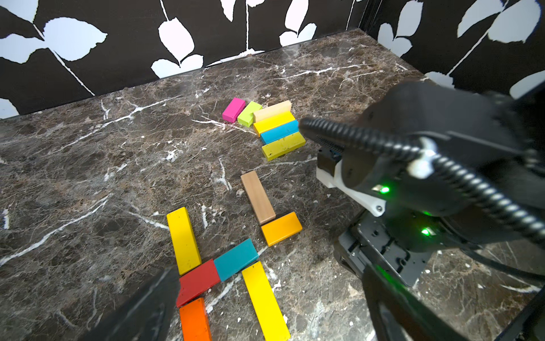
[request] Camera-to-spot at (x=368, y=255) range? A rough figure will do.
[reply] The range from the camera to the spot at (x=368, y=255) is 19 centimeters.
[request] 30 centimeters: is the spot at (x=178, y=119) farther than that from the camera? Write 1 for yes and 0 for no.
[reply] 1
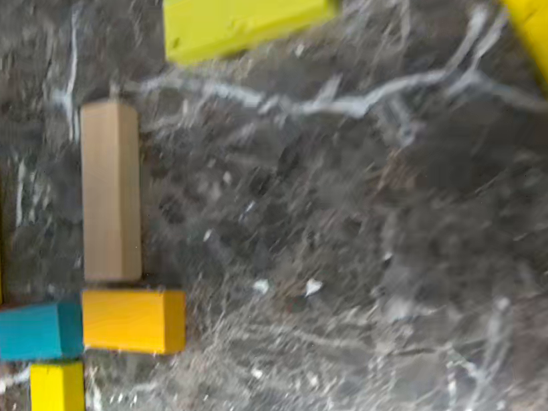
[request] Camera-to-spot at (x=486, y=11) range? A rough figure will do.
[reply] The range from the camera to the spot at (x=486, y=11) is 18 centimeters.
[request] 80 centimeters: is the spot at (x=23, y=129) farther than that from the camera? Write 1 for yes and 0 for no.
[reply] 0
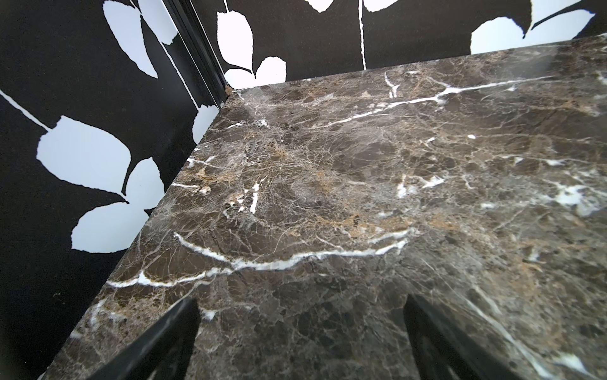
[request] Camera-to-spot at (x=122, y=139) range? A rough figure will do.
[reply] The range from the camera to the spot at (x=122, y=139) is 28 centimeters.
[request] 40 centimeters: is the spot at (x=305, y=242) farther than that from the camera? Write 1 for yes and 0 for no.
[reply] 0
